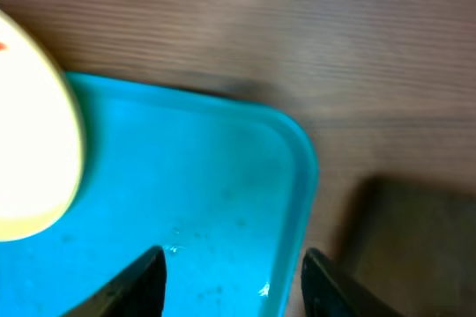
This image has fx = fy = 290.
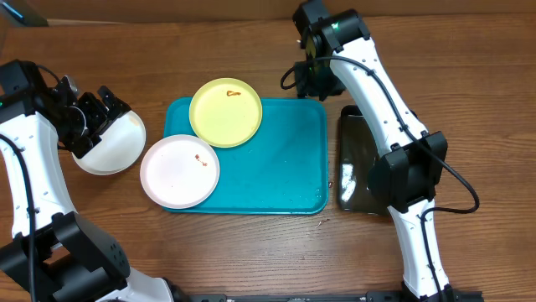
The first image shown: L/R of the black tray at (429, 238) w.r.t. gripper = right
